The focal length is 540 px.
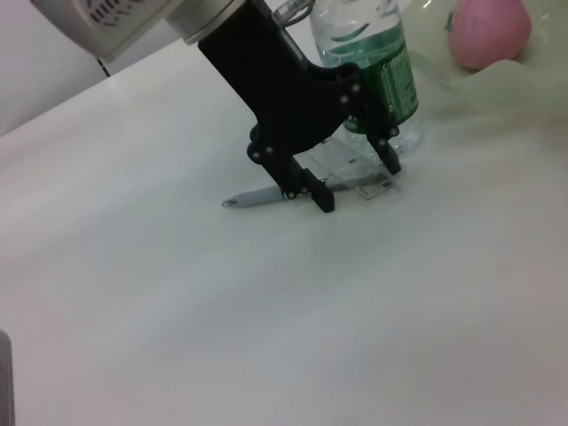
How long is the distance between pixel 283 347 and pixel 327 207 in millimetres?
116

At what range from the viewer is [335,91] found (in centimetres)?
32.6

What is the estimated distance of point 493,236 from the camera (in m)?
0.328

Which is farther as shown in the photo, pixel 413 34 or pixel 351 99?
pixel 413 34

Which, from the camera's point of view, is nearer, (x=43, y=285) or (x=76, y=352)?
(x=76, y=352)

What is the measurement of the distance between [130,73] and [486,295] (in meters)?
0.633

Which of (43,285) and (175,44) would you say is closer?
(43,285)

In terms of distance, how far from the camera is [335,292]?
1.106 feet

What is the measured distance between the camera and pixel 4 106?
30.68 inches

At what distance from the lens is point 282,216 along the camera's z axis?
1.353 feet

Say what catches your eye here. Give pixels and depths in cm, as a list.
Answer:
- bottle (371, 71): 36.4 cm
- pink peach (489, 27): 42.2 cm

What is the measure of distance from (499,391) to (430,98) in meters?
0.276

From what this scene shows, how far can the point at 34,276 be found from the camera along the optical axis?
467 millimetres

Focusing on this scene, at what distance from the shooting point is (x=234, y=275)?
0.381m

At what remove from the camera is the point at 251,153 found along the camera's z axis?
1.162 feet

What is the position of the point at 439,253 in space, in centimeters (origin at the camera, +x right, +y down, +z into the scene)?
(9.2, 2.4, 33.2)

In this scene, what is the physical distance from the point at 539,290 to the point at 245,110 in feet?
1.188

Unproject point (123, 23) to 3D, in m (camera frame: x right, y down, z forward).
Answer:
(-0.077, -0.088, 0.251)
